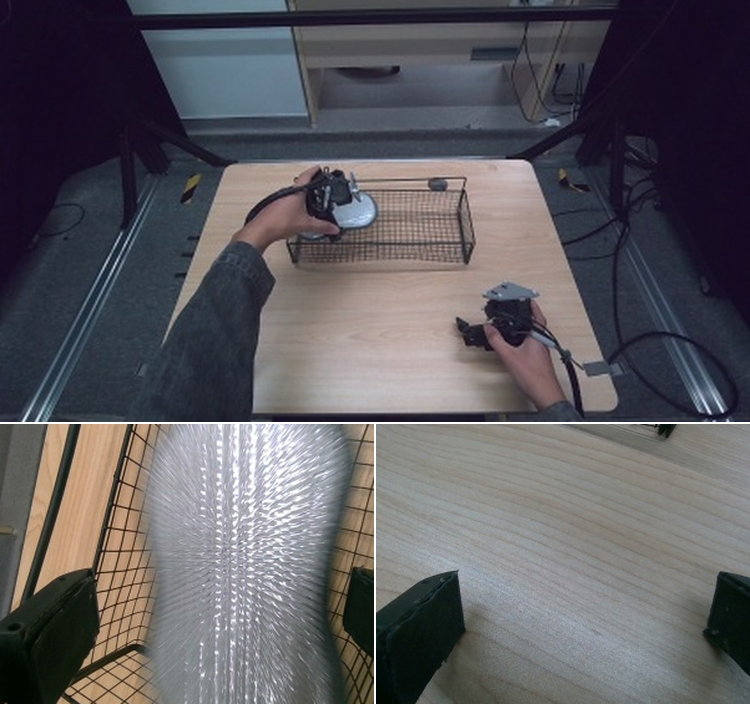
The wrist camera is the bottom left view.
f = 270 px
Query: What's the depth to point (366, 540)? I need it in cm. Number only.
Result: 16.0
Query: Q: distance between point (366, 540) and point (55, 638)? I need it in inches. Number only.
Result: 6.8
